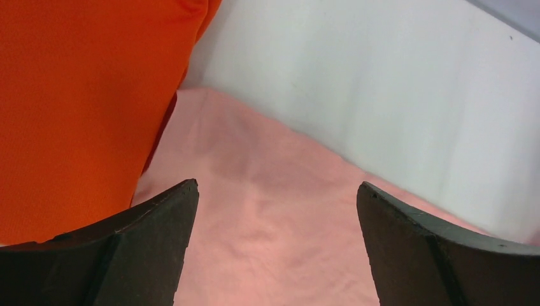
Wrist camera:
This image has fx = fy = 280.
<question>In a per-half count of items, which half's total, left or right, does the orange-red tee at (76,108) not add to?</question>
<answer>right</answer>
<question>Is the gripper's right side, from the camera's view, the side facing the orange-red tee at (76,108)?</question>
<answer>no</answer>
